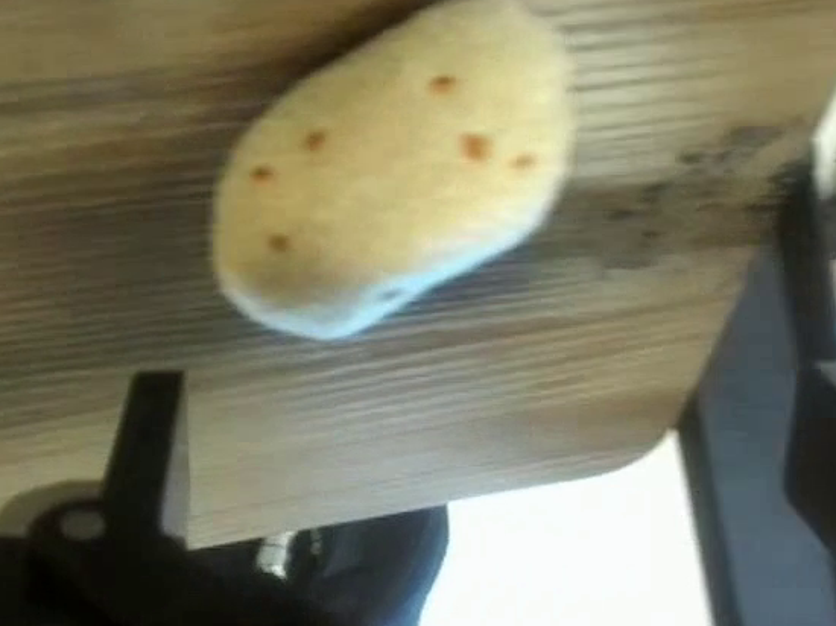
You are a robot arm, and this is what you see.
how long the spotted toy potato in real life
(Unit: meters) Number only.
0.061

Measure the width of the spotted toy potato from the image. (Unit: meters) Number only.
0.036

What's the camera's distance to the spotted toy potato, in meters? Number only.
0.158

